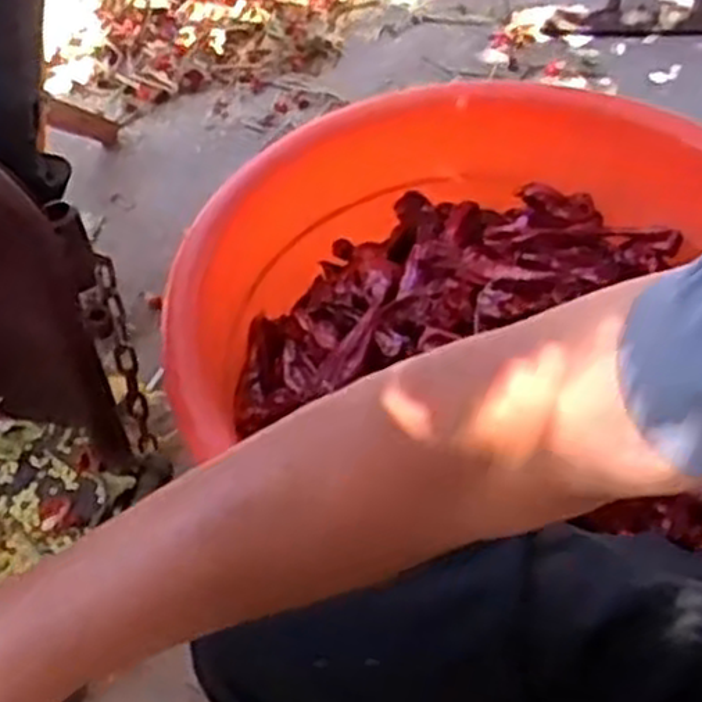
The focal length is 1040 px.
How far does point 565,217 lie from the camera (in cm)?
104.5

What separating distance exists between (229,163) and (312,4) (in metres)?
0.348

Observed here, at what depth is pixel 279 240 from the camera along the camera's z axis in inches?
40.70

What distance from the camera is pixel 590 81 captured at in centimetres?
139.5

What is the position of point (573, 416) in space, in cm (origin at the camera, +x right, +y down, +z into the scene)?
(7.0, 2.1, 33.6)

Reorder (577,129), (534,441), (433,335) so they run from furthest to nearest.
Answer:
(577,129) > (433,335) > (534,441)

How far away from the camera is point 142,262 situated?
1243 mm

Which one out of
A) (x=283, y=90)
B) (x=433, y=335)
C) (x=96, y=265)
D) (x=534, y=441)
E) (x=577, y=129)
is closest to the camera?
(x=534, y=441)

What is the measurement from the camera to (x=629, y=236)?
1.047 meters

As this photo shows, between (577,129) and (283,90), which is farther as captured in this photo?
(283,90)

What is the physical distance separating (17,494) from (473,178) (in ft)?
2.241

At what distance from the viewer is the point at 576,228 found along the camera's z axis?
1.028 meters

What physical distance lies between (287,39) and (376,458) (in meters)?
1.188

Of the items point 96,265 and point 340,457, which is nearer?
point 340,457

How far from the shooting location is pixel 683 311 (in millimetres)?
314

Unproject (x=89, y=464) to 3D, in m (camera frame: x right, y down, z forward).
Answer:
(-0.140, 0.060, 0.548)

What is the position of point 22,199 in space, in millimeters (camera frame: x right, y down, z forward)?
(-136, -63, 421)

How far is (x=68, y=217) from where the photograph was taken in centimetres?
44.5

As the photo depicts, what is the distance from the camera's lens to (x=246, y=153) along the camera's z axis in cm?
132.0

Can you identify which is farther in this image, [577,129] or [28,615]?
[577,129]

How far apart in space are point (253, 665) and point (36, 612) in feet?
0.449

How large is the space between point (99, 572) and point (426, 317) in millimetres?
564

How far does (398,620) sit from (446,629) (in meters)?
0.022
